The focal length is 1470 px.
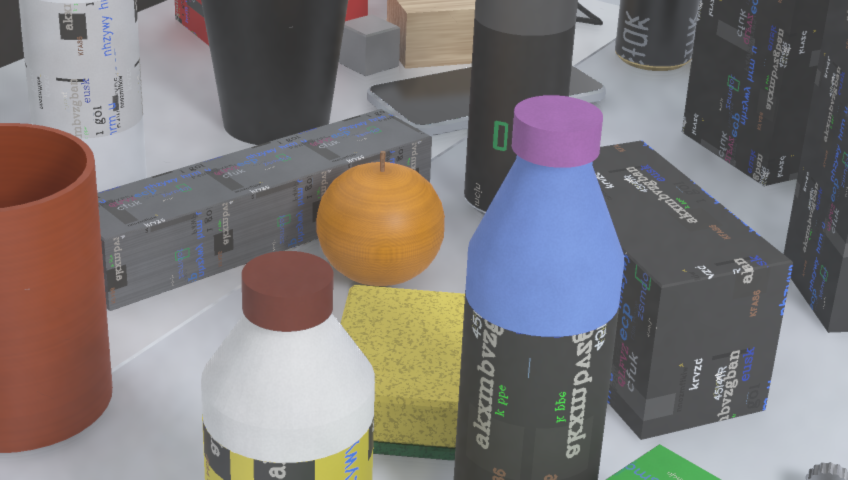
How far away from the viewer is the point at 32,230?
1.840 ft

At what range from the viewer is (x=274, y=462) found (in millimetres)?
480

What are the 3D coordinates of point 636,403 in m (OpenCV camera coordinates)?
(0.091, 0.070, 0.628)

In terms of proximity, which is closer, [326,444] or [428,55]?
[326,444]

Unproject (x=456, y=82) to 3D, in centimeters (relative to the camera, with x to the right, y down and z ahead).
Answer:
(2.1, -10.1, 94.0)

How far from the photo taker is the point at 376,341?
63.7 centimetres

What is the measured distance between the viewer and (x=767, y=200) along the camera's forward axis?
83.4cm

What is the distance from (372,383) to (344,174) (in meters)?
0.241

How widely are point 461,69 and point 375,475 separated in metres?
0.415

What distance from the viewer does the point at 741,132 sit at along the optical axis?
857 mm

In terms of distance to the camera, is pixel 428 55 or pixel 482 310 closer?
pixel 482 310

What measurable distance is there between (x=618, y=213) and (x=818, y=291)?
0.449 feet

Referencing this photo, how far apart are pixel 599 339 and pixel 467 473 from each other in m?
0.078

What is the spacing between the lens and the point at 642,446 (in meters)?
0.628

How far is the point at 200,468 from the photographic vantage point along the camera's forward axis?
603mm

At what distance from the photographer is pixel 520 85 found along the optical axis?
2.484 ft
